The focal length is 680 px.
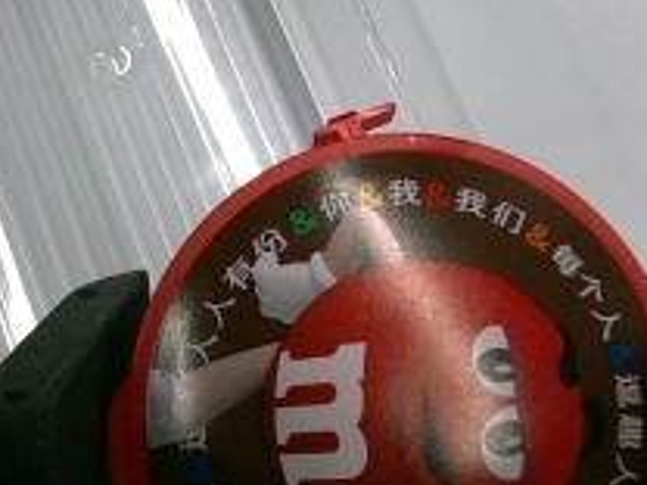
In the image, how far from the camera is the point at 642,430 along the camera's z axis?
0.222 feet

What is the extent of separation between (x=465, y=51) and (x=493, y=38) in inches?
0.61

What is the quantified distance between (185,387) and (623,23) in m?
0.322

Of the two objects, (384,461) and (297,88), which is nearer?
(384,461)

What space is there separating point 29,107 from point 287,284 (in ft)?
0.784

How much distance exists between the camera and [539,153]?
30.0cm

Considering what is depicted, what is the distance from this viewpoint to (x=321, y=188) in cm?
6.8

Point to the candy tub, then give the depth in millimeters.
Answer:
[396,402], 66 millimeters

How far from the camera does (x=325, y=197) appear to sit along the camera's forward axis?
6.8 centimetres

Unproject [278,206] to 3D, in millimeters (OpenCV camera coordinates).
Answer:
(-4, -4, 67)

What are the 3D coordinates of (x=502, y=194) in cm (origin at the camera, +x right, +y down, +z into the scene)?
(1.8, -0.5, 6.8)

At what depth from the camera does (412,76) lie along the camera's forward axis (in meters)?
0.299

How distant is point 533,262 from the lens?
2.67 inches

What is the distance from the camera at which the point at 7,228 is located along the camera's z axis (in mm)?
258

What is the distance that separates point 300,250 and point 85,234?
0.214 m

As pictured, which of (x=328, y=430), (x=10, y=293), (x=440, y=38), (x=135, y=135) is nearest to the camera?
(x=328, y=430)

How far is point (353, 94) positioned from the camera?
292 millimetres

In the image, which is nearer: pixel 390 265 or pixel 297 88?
pixel 390 265
